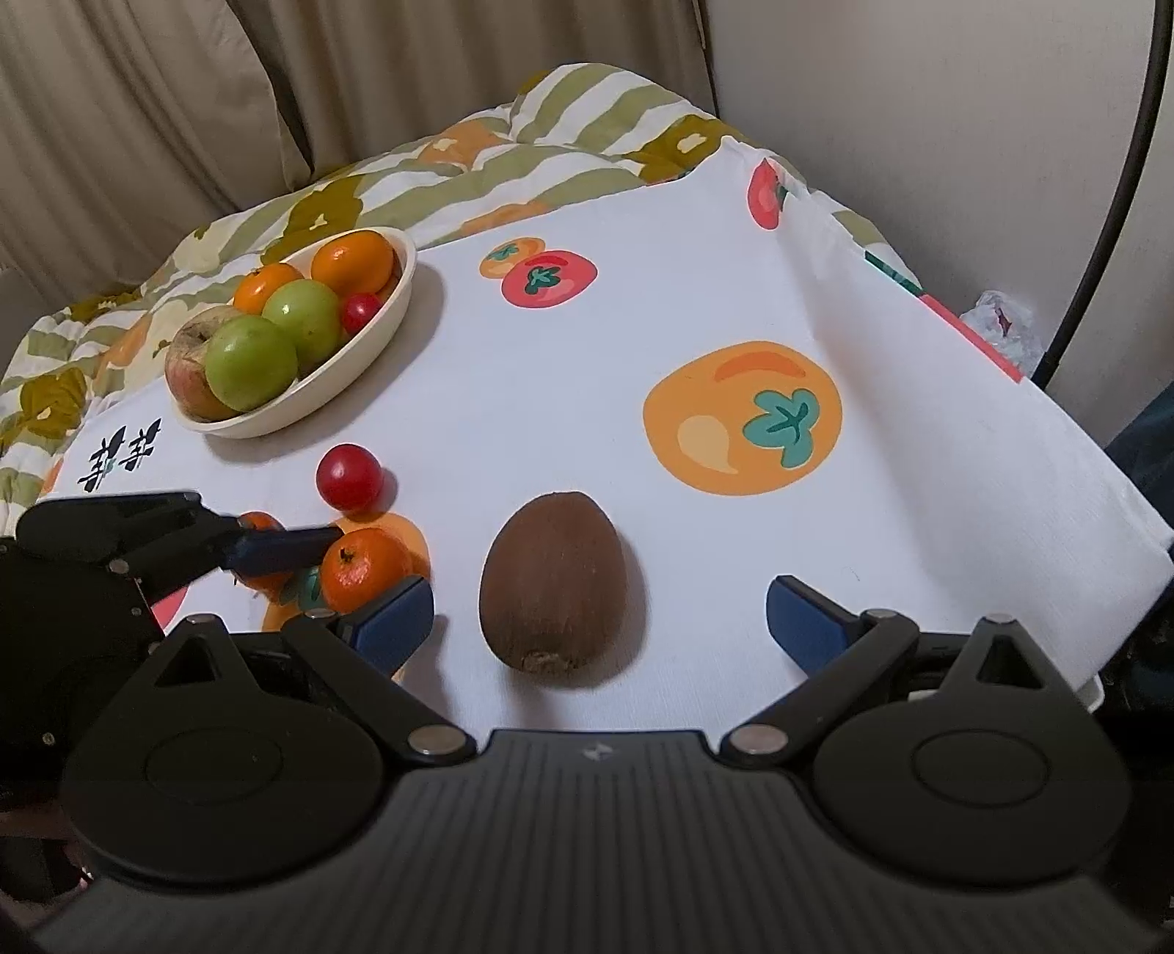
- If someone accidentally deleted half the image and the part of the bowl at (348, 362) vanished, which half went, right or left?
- left
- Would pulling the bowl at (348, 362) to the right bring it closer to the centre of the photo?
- yes
